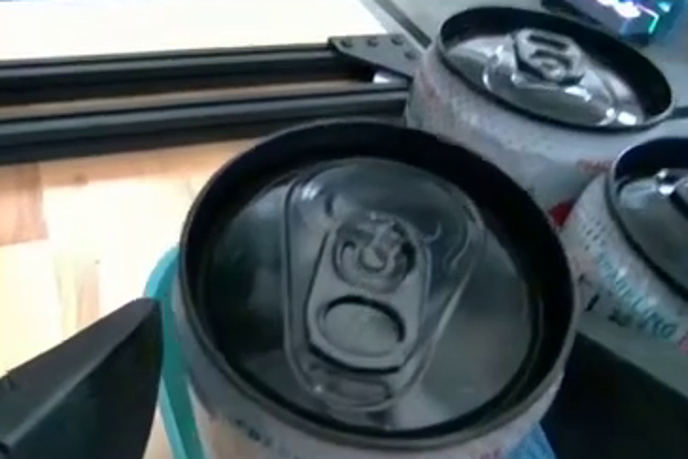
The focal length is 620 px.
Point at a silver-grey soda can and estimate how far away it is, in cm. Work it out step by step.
Location: (375, 293)
Opposite edges: (189, 381), (573, 298)
Size in pixels = sqrt((573 - 189)^2 + (381 - 298)^2) = 393 px
Real size: about 5.6 cm
Distance = focal length * real size / size in pixels = 620 * 5.6 / 393 = 8.8 cm
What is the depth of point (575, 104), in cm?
13.7
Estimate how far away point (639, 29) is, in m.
2.66
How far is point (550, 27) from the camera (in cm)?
16.3
